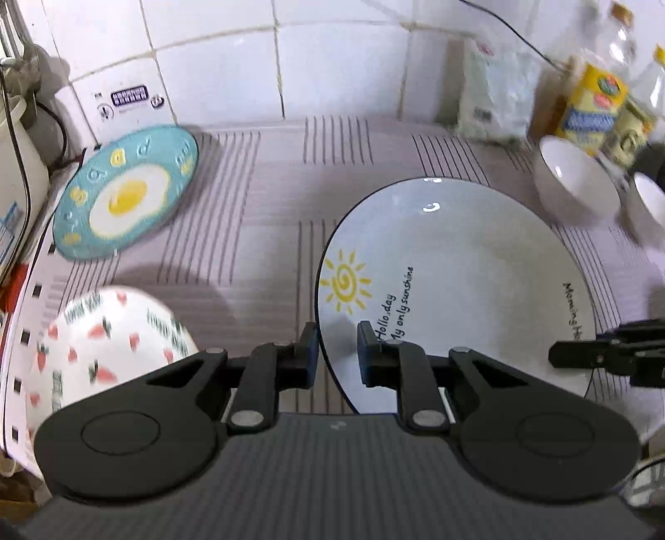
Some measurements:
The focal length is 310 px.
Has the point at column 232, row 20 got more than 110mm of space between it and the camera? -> Yes.
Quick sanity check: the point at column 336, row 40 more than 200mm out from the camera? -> Yes.
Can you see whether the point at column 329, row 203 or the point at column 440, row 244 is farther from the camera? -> The point at column 329, row 203.
